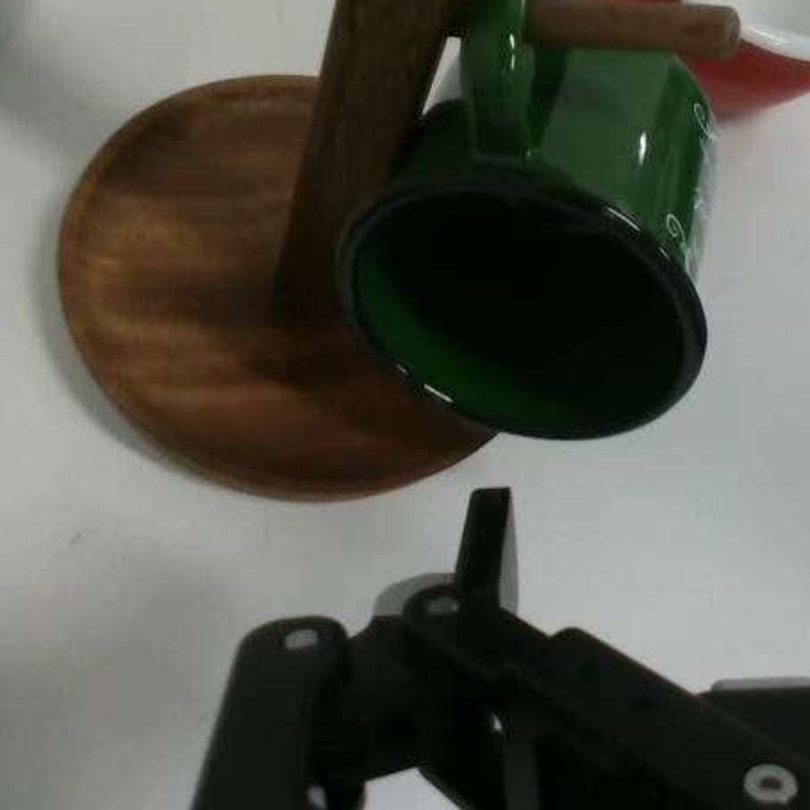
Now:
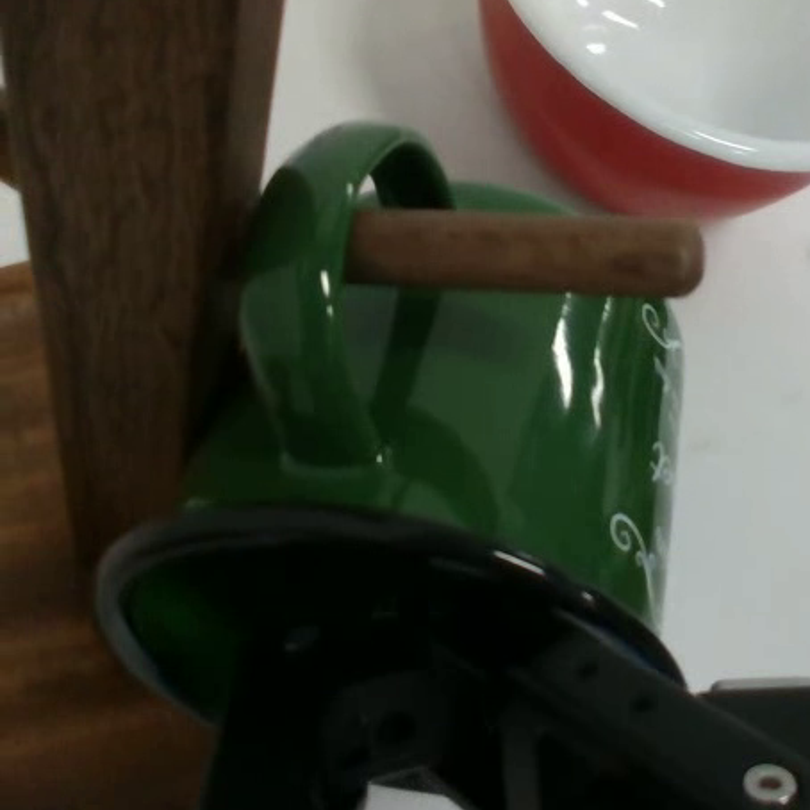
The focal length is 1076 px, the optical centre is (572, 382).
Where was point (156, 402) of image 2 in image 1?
[381, 131]
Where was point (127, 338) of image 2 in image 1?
[379, 74]
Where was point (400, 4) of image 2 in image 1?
out of view
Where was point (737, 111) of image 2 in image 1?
[777, 27]
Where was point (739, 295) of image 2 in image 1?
[766, 172]
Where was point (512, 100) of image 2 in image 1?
out of view
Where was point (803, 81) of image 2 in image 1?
out of view
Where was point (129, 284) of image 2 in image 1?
[394, 29]
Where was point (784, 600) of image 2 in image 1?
[782, 397]
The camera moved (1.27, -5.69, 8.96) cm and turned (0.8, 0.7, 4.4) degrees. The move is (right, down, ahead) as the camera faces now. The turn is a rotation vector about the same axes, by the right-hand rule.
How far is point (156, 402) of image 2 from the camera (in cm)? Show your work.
Same point in image 1: (381, 131)
Lens distortion: small
With the camera's turn undone = (381, 131) rotated by (-0.8, -0.7, -4.4) degrees = (350, 162)
Shift in y = 162 − 402 = -240 px
Pixels from centre = 162 − 382 = -220 px
Depth = (focal length × move down − pixels from centre × move ahead) / shift = (1076 × (-5.69) − (-220) × 8.96) / (-240) = (-6122.44 − (-1971.2)) / (-240) = -4151.24 / (-240) = 17.3 cm
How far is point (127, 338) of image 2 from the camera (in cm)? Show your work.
Same point in image 1: (379, 74)
Lens distortion: small
With the camera's turn undone = (379, 74) rotated by (-0.8, -0.7, -4.4) degrees = (344, 106)
Shift in y = 106 − 338 = -232 px
Pixels from centre = 106 − 382 = -276 px
Depth = (focal length × move down − pixels from centre × move ahead) / shift = (1076 × (-5.69) − (-276) × 8.96) / (-232) = (-6122.44 − (-2472.96)) / (-232) = -3649.48 / (-232) = 15.7 cm
